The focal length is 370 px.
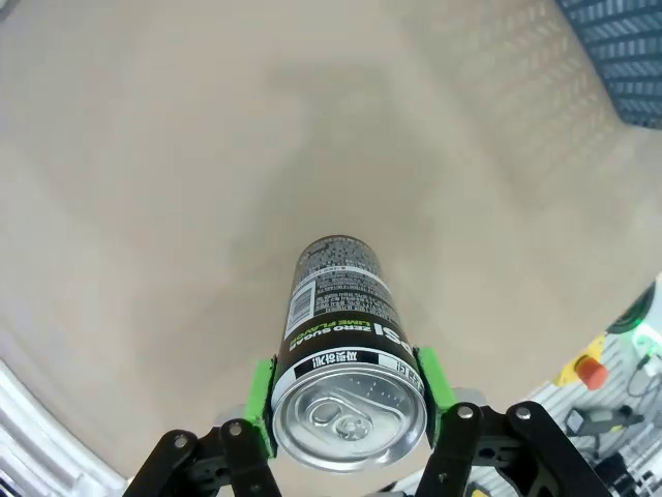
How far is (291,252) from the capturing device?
0.271 meters

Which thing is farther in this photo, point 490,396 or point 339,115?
point 490,396

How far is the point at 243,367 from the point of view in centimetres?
29.6

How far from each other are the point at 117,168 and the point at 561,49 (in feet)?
1.207

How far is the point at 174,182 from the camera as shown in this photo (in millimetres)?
246

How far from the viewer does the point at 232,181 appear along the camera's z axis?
25.1 cm

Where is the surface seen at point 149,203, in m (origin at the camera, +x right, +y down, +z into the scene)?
(-0.139, -0.047, 0.248)

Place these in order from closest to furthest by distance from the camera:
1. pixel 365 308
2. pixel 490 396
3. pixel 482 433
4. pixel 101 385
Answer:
pixel 482 433 → pixel 365 308 → pixel 101 385 → pixel 490 396

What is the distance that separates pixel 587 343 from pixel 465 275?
178mm

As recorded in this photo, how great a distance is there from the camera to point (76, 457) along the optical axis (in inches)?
12.13

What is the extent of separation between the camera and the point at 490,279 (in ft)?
0.961

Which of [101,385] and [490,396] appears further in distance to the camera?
[490,396]

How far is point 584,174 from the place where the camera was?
0.894 feet

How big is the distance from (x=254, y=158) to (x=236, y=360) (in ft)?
0.528

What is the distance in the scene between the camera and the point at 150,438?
0.314 m

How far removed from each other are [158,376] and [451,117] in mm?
318

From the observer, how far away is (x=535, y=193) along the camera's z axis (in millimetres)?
274

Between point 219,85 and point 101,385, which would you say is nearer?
point 219,85

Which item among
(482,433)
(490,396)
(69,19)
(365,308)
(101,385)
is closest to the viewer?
(482,433)

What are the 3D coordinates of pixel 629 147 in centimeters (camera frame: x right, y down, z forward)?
(27.8, -11.5, 26.8)

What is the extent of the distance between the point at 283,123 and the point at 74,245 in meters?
0.194

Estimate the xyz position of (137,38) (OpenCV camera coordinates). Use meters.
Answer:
(-0.147, -0.167, 0.209)

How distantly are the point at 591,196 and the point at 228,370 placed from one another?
0.353m
